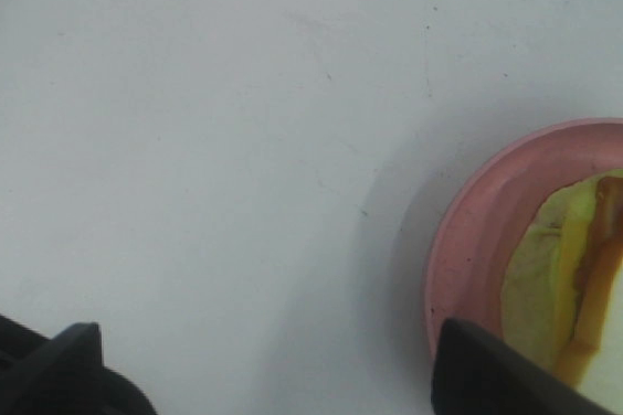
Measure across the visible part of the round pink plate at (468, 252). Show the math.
Physical size ≈ 13.9 cm
Edges: (428, 337), (582, 121)
Size in pixels = √((582 − 428)² + (337 − 121)²) = 265 px
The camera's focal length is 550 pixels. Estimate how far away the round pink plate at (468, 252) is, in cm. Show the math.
Depth = focal length × physical size / size in pixels = 550 × 13.9 / 265 = 28.8 cm
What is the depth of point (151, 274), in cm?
30.6
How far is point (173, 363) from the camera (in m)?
0.300
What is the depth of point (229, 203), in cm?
31.2
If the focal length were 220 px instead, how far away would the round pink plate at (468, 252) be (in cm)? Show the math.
Depth = focal length × physical size / size in pixels = 220 × 13.9 / 265 = 11.5 cm
